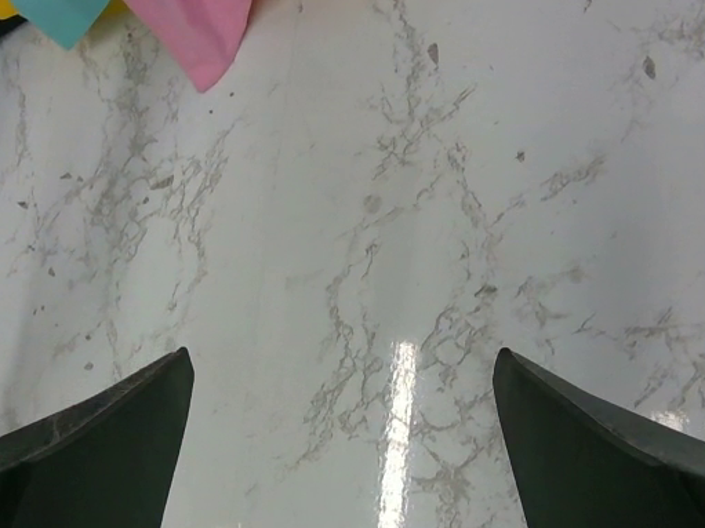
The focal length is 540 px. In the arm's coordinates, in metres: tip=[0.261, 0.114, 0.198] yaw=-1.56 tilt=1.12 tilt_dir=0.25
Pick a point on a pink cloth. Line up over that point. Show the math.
Pink cloth: pixel (192, 0)
Going straight down, the gripper lands at: (486, 380)
Gap right in the picture ≈ -0.193 m
Gap up in the picture ≈ 0.287 m
Picture right, in the arm's axes = (cos(yaw), sin(yaw)) = (cos(-1.56), sin(-1.56)) = (0.011, -1.000)
Picture up, in the arm's axes = (-sin(yaw), cos(yaw)) = (1.000, 0.011)
Move = gap right × picture right + gap up × picture up = -0.193 × (0.011, -1.000) + 0.287 × (1.000, 0.011) = (0.285, 0.196) m
New position = tip + move = (0.261, 0.114) + (0.285, 0.196) = (0.546, 0.310) m
Distance to move = √(0.285² + 0.196²) = 0.346 m
Lined up already (within 0.02 m)? 0.346 ≥ 0.02, so no
